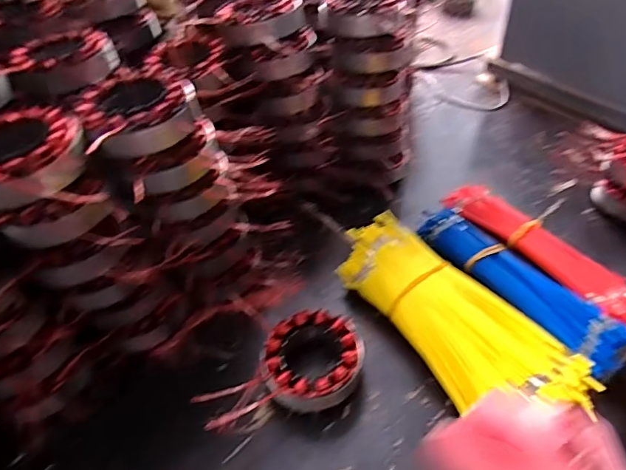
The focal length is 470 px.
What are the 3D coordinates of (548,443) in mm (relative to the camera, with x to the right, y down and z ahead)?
(130, 115, 252)

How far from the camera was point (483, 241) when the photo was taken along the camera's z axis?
1.695 ft

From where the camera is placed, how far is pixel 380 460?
0.381 metres

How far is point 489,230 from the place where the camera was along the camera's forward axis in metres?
0.545

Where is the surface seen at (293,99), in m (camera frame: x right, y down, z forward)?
(-0.020, -0.145, 0.508)

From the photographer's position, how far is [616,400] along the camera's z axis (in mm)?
953

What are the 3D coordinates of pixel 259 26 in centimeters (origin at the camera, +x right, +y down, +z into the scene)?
(-5.2, -20.7, 47.4)

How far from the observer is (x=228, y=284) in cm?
49.2

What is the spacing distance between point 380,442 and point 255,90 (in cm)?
36.6

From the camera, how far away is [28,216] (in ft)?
1.136

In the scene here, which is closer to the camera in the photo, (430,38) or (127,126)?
(127,126)

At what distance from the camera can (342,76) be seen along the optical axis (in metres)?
0.538

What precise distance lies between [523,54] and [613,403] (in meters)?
0.743

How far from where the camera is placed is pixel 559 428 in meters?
0.258

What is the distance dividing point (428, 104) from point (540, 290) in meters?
0.447

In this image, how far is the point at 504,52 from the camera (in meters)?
0.759

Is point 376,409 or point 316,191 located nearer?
point 376,409

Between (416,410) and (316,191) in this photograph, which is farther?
(316,191)

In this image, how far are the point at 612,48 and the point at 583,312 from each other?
38.7 cm

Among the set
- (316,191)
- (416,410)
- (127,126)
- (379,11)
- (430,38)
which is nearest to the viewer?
(127,126)

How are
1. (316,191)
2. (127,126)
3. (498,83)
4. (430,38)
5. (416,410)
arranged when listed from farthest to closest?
1. (430,38)
2. (498,83)
3. (316,191)
4. (416,410)
5. (127,126)

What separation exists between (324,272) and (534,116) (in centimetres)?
45.6

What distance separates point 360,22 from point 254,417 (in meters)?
0.400
